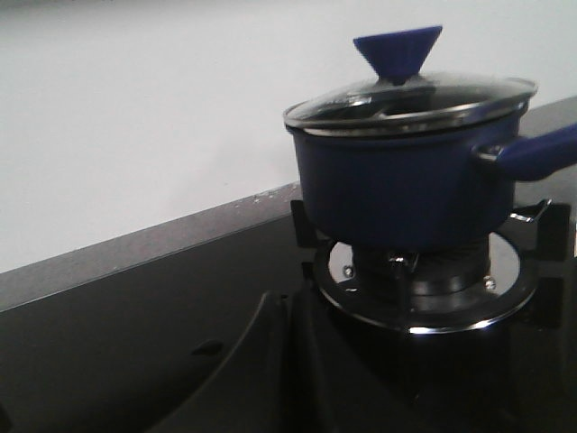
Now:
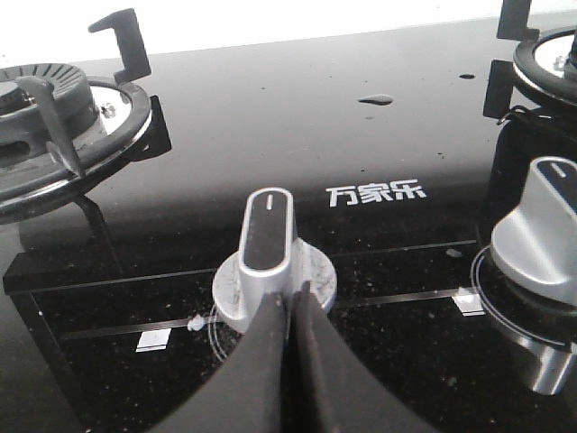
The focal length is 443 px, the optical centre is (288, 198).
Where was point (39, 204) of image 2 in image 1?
out of view
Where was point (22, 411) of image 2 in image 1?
out of view
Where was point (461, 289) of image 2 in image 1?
out of view
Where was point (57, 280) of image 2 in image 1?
out of view
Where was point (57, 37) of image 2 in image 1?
out of view
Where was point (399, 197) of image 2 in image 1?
out of view
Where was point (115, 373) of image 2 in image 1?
out of view
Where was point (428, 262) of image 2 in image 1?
out of view
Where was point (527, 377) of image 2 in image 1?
out of view
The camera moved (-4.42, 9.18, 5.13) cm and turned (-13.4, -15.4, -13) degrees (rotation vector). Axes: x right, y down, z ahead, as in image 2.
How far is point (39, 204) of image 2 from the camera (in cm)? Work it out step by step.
Match in image 1: out of view, so can't triangulate
Depth by eye ~ 24.2 cm
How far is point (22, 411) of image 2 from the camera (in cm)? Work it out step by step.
Match in image 1: out of view, so can't triangulate
Depth by eye ~ 14.2 cm
